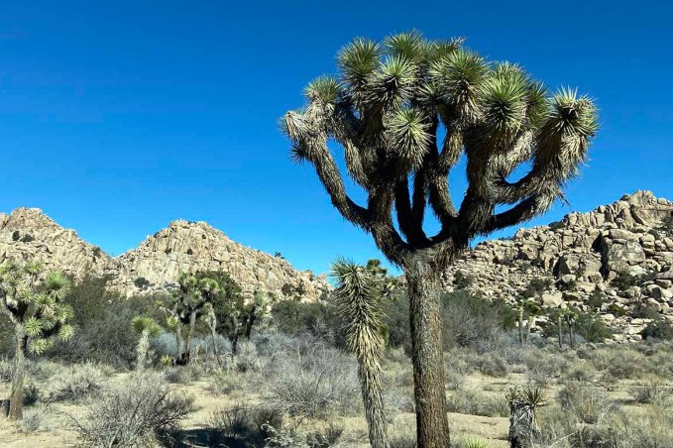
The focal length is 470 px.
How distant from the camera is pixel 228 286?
29834 millimetres

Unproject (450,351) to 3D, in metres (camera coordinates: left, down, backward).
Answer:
(-5.49, 6.13, -22.66)

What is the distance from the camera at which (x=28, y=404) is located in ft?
38.5

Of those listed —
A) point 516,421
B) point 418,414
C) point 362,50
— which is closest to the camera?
point 516,421

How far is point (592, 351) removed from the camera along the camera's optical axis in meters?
22.7

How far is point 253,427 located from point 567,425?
19.6 feet

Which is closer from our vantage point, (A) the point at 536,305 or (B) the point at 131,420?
(B) the point at 131,420

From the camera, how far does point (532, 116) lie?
741 centimetres

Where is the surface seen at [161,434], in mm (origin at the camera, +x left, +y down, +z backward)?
(3235, 3883, -8705)

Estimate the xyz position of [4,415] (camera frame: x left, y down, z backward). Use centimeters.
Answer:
(717, 414, -1022)

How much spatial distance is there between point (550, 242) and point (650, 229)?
9.85 metres

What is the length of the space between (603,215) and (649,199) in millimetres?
5467

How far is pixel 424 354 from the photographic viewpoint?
6709 millimetres

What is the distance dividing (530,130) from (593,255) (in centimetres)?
4720

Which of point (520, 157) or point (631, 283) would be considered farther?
point (631, 283)

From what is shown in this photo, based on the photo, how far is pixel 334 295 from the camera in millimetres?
7379

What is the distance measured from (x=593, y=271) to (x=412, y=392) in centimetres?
4021

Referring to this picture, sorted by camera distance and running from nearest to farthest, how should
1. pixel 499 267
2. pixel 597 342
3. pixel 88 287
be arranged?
pixel 88 287, pixel 597 342, pixel 499 267

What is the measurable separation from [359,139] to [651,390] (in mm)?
9591

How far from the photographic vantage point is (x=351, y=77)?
314 inches

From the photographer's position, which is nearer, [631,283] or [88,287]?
[88,287]

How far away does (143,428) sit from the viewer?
25.8 ft

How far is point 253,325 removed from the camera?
27308 millimetres
